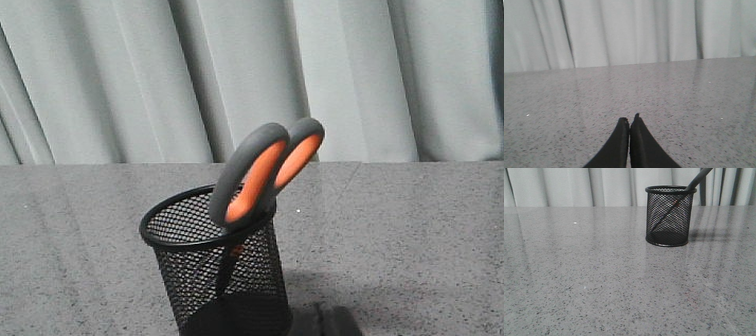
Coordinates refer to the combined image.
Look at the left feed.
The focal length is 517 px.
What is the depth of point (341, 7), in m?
0.568
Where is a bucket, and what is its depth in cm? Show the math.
Location: (219, 277)
Edges: (167, 294), (277, 254)
Size in pixels = √((277 − 167)² + (294 − 254)²) = 117 px
Physical size ≈ 7.4 cm
Distance = focal length × physical size ÷ size in pixels = 517 × 7.4 ÷ 117 = 32.7 cm
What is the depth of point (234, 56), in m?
0.641
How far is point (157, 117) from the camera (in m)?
0.708
